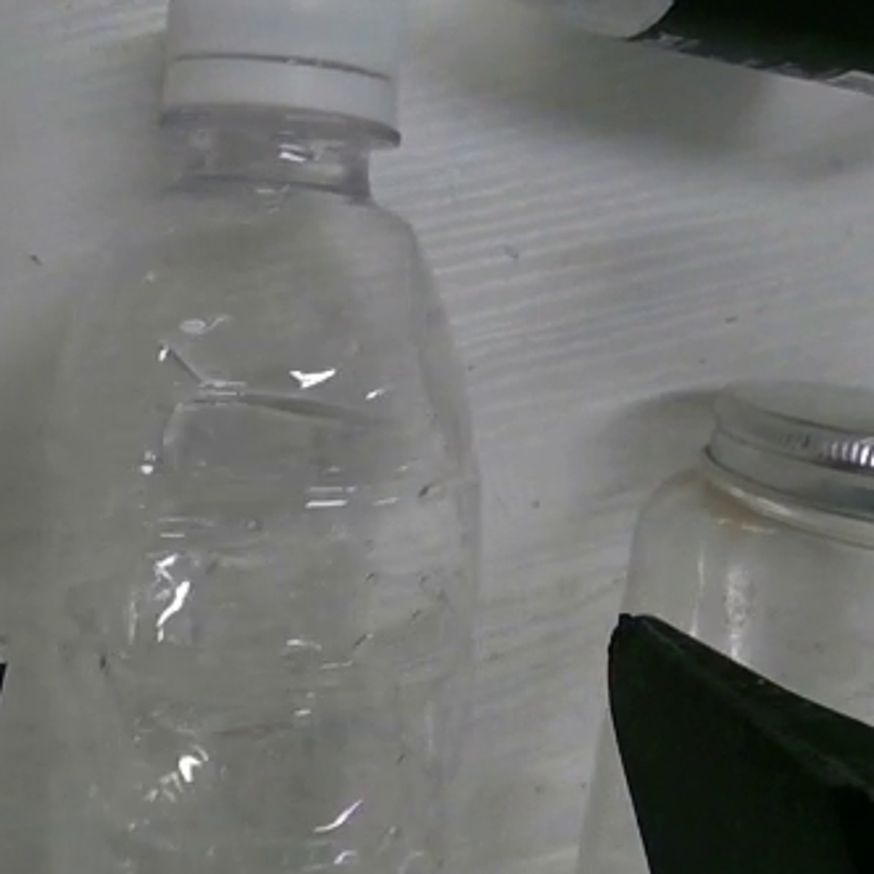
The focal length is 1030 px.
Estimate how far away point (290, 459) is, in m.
0.171
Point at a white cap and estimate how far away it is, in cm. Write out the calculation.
Position in the image: (282, 14)
Edges: (172, 13), (400, 31)
Size in pixels = √((400 − 172)² + (31 − 13)²) = 229 px
Real size ≈ 3.1 cm
Distance = focal length × real size ÷ size in pixels = 1030 × 3.1 ÷ 229 = 13.9 cm
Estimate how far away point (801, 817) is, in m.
0.089
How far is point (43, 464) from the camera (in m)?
0.175
